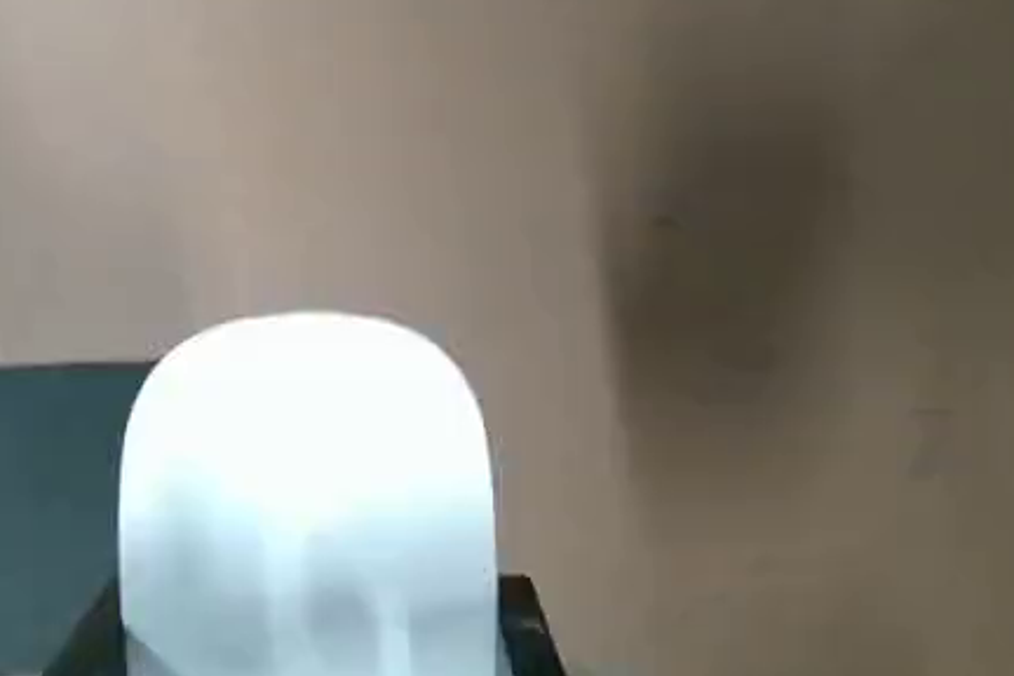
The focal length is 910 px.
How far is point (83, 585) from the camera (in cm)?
29.7
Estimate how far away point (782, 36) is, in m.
0.257
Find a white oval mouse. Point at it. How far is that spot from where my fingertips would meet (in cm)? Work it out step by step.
Where the fingertips would meet: pixel (324, 608), depth ≈ 15.6 cm
White oval mouse: pixel (311, 496), depth ≈ 14.3 cm
Ahead = object depth - fingertip depth = 14.3 - 15.6 = -1.3 cm
Right of the fingertips ≈ -0.1 cm
Down from the fingertips ≈ -2.2 cm
Total distance = √(ahead² + right² + down²) = √((-1.3)² + (-0.1)² + (-2.2)²) = 2.6 cm
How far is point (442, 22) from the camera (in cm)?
27.2
